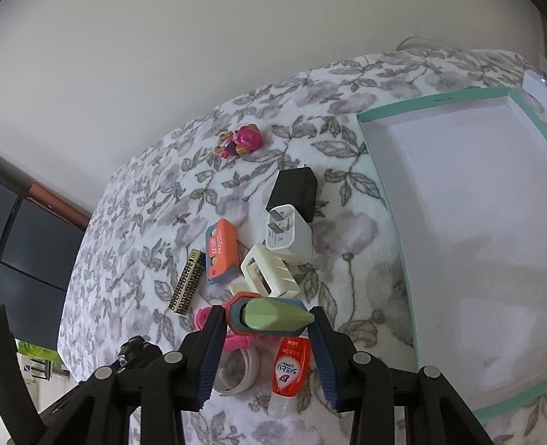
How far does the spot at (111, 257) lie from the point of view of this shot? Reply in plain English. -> Somewhere near 45.9 centimeters.
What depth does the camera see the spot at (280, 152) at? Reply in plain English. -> It's about 32.1 centimeters away.
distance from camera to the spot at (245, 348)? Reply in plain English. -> Maybe 19.0 centimeters.
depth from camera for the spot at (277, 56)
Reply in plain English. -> Its depth is about 41.4 centimeters.
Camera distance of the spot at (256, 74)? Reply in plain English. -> Close to 45.7 centimeters.
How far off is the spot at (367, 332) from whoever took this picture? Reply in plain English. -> Around 17.0 centimeters.
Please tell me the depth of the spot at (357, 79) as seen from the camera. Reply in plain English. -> Roughly 32.2 centimeters.
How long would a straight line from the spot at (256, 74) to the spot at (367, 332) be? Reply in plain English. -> Looks like 51.3 centimeters.
